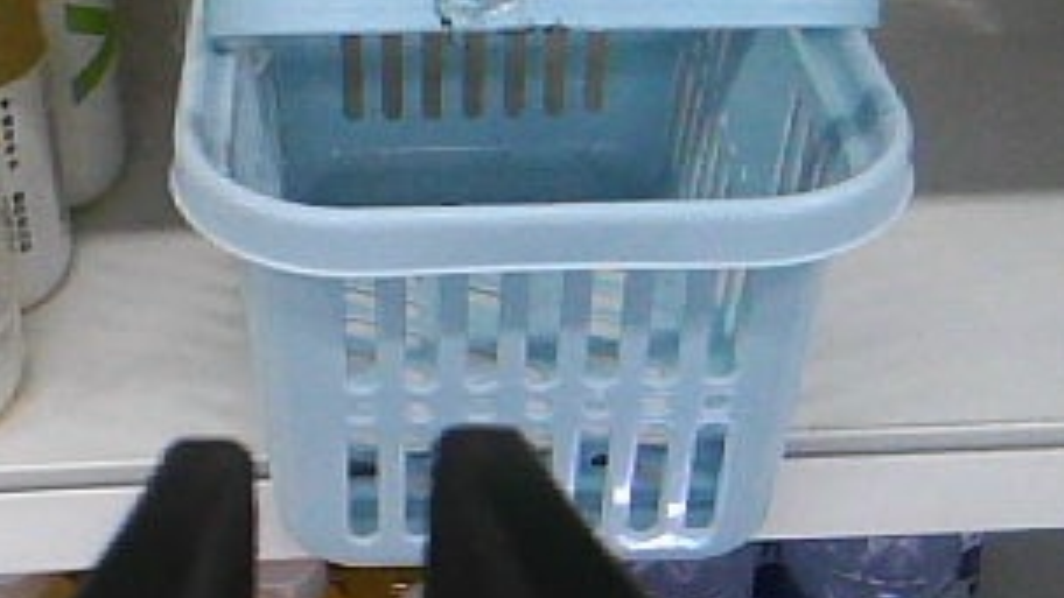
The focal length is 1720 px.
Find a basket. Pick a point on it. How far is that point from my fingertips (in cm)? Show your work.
Where the fingertips would meet: pixel (345, 556), depth ≈ 12.0 cm
Basket: pixel (544, 211), depth ≈ 43.1 cm
Ahead = object depth − fingertip depth = 43.1 − 12.0 = 31.1 cm
Right of the fingertips ≈ 5.0 cm
Down from the fingertips ≈ -0.9 cm
Distance = √(ahead² + right² + down²) = √(31.1² + 5.0² + (-0.9)²) = 31.5 cm
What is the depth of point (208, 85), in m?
0.490
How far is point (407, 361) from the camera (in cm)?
48.0
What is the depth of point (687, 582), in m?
0.701
